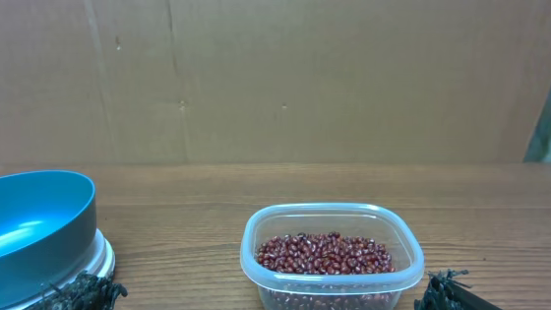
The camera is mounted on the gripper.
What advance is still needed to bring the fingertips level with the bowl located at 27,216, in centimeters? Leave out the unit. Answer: 24.0
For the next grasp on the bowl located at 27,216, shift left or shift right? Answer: left
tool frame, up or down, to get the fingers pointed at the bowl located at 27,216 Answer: down
